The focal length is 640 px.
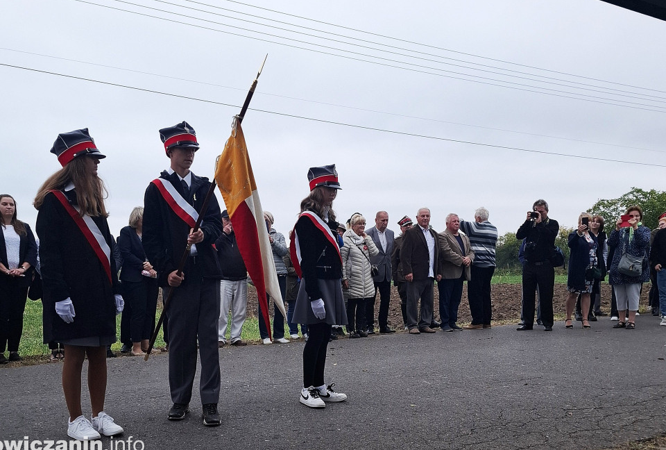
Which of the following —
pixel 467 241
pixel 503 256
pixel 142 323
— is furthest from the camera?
pixel 503 256

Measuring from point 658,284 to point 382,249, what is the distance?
222 inches

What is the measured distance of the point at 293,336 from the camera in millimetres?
10983

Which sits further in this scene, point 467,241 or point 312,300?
point 467,241

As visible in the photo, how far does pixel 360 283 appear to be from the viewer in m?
11.2

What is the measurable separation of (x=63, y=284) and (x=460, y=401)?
3.58m

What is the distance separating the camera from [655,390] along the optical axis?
21.3 ft

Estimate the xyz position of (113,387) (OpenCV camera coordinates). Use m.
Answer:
(-2.26, 1.67, 6.60)

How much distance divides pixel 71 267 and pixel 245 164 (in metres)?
1.59

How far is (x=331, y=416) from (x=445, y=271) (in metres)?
7.02

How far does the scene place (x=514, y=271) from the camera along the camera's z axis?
5041 cm

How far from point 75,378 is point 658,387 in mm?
5653

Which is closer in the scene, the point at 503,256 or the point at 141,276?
the point at 141,276

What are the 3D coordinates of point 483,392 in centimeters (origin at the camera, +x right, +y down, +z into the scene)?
(148, 164, 631)

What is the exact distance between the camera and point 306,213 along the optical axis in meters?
5.96

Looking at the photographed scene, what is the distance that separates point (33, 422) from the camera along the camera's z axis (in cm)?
517

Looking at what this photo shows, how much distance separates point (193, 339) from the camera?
5.27 meters

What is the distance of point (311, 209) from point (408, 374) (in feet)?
8.02

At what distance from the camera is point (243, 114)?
5176mm

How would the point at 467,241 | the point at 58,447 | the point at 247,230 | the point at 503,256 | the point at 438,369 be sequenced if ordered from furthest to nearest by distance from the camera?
1. the point at 503,256
2. the point at 467,241
3. the point at 438,369
4. the point at 247,230
5. the point at 58,447

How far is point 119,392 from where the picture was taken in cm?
635

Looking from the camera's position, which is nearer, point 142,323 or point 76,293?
point 76,293

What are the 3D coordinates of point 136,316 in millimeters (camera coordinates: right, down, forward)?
(-2802, 1300, 9145)
